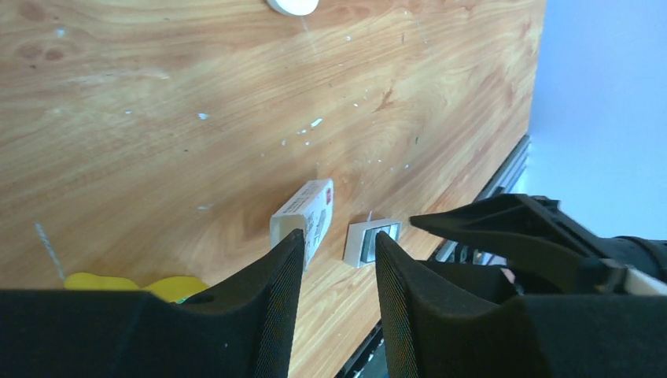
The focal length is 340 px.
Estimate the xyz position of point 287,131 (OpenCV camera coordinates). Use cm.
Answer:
(-2.8, -3.2, 18.0)

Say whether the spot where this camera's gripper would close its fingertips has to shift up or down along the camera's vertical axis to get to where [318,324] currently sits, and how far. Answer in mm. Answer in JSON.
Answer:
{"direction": "down", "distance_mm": 77}

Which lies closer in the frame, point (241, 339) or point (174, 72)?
point (241, 339)

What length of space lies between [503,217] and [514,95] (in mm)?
385

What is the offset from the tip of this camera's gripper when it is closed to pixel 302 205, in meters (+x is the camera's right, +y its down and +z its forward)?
(-0.017, -0.012, 0.014)

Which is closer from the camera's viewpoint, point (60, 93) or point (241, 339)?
point (241, 339)

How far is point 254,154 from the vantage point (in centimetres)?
16.6

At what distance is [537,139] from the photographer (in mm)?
723

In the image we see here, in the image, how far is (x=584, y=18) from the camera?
577 millimetres

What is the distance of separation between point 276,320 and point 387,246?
0.049 metres

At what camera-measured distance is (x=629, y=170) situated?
2.105 feet

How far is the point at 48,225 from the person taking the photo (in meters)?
0.108

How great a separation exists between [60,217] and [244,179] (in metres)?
0.073

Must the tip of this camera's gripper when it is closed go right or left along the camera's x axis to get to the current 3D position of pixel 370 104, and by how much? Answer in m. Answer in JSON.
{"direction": "right", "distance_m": 0.022}

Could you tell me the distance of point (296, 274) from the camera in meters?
0.119

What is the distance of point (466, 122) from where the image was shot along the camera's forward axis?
393 mm

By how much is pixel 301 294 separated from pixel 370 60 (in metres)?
0.160

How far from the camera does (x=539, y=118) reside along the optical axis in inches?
27.59

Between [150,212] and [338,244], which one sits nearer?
[150,212]

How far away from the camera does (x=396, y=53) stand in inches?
9.61

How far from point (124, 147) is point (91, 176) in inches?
0.56

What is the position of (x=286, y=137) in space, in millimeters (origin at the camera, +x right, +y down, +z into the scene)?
(-28, -29, 180)

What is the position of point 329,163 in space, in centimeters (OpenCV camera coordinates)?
(-0.7, -1.8, 21.3)

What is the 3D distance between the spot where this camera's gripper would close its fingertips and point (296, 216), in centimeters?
2.0

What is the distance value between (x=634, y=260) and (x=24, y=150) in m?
0.274

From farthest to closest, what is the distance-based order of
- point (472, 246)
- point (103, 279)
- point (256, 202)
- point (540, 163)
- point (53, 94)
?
point (540, 163) → point (472, 246) → point (256, 202) → point (103, 279) → point (53, 94)

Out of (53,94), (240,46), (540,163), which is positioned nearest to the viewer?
(53,94)
